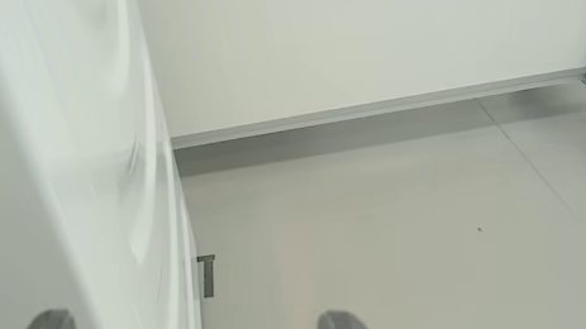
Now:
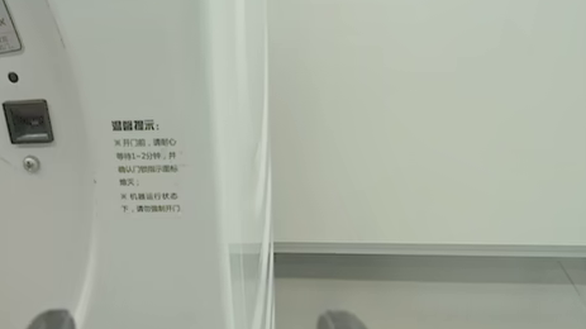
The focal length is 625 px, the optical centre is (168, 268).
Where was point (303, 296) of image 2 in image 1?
[215, 192]
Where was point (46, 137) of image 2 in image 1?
out of view
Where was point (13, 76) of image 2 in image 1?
out of view
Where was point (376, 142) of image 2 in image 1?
[267, 1]
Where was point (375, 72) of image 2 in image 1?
out of view
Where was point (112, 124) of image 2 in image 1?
out of view
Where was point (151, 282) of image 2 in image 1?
out of view
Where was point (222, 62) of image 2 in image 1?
out of view
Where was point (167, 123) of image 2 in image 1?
out of view
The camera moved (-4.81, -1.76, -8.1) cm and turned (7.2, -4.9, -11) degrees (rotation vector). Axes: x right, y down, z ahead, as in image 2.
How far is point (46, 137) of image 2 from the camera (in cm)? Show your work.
Same point in image 1: out of view, so can't triangulate
Depth by eye ≈ 28.2 cm
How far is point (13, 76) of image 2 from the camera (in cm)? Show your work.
Same point in image 1: out of view, so can't triangulate
Depth by eye ≈ 27.2 cm
